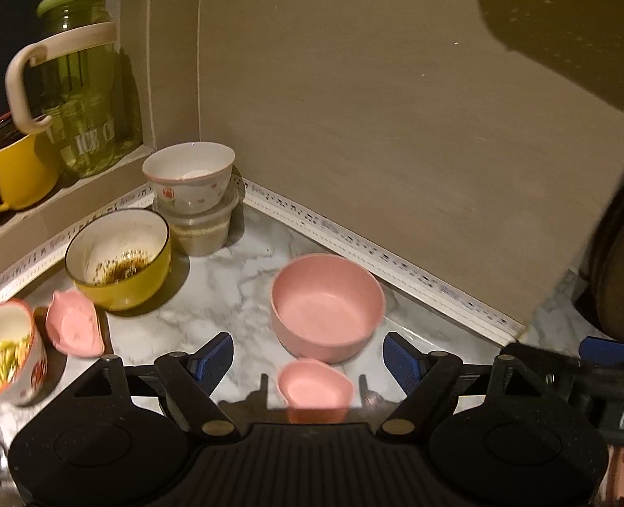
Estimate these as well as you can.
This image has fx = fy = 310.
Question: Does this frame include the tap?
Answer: no

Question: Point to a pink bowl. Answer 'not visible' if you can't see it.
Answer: (326, 305)

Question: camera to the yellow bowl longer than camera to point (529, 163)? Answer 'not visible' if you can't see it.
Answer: yes

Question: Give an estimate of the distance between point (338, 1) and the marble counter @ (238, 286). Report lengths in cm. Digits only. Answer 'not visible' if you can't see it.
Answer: 33

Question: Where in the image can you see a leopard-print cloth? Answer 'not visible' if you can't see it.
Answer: not visible

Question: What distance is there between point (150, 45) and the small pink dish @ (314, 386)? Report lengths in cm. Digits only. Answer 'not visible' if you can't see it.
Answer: 43

